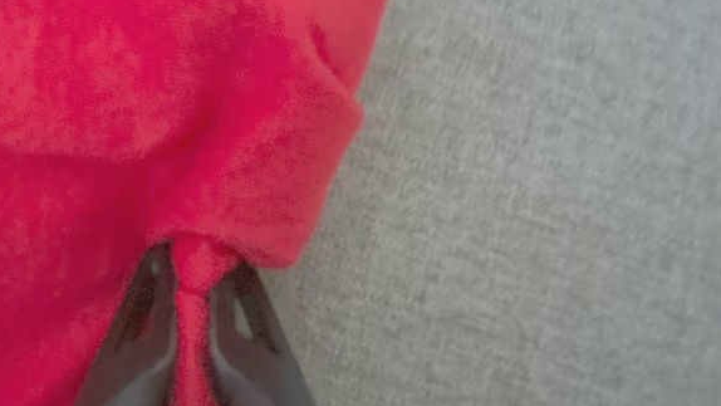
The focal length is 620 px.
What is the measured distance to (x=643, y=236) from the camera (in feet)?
0.41

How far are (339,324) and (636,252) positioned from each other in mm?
57

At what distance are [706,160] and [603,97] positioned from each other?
2.3 centimetres

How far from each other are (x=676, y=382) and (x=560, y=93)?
0.06m

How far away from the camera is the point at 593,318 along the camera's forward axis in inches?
4.76

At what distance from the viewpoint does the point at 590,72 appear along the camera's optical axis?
0.13 metres

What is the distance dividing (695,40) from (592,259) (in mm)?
51

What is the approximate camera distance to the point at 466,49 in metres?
0.13

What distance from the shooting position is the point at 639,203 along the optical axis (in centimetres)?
12.8

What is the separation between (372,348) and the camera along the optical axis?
0.11m

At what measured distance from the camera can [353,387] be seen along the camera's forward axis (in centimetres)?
10.9

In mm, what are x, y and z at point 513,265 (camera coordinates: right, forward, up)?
(27, 120, -12)

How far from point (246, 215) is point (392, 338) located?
3.6 centimetres

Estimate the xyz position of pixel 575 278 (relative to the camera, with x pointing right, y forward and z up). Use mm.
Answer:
(38, 122, -14)

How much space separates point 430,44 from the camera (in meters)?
0.13

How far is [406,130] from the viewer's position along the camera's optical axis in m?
0.12

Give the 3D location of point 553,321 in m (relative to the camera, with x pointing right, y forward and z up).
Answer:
(0.034, 0.119, -0.021)

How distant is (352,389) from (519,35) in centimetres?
7.5
